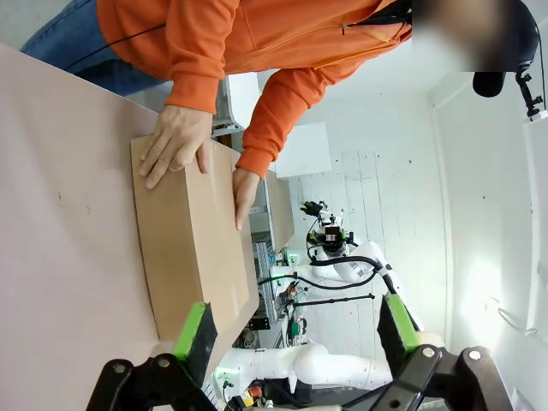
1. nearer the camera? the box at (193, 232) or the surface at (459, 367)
surface at (459, 367)
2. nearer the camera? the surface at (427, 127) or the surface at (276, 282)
surface at (276, 282)
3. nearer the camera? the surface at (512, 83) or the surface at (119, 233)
surface at (119, 233)
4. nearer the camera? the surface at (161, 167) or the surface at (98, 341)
surface at (98, 341)
